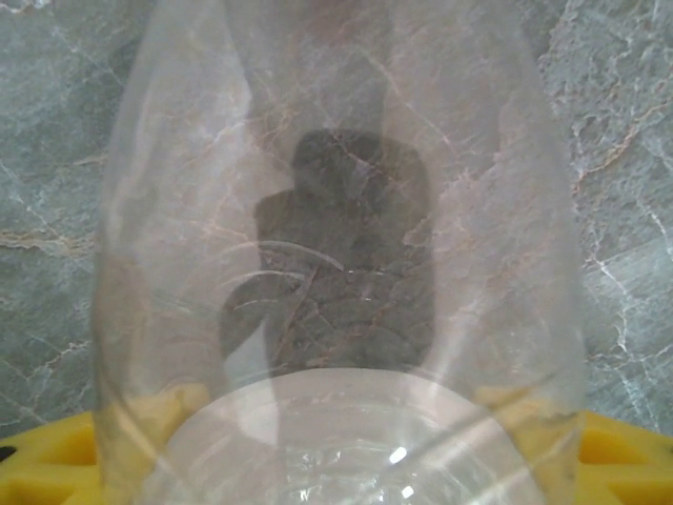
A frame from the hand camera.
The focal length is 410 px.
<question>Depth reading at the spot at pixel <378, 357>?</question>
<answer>0.096m</answer>
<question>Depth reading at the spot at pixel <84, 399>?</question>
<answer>0.097m</answer>
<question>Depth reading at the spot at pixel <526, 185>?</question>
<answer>0.087m</answer>
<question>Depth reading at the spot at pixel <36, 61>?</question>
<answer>0.079m</answer>
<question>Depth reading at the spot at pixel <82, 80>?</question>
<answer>0.080m</answer>
